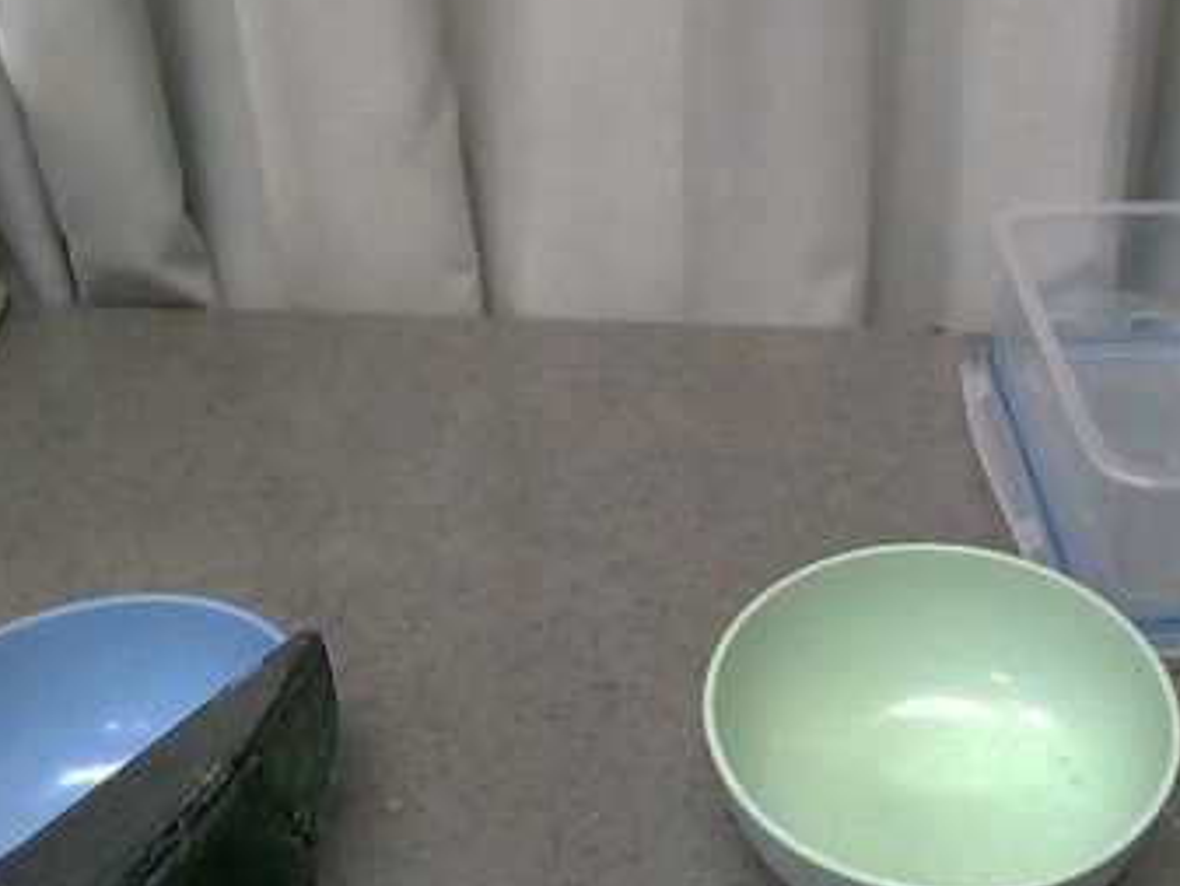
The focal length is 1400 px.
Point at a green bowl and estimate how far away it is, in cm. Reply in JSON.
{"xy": [943, 730], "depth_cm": 44.4}
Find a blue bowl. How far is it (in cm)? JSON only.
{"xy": [1, 737], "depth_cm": 42.0}
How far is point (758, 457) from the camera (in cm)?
59.2
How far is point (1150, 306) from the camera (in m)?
0.663
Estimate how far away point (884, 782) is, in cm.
42.7
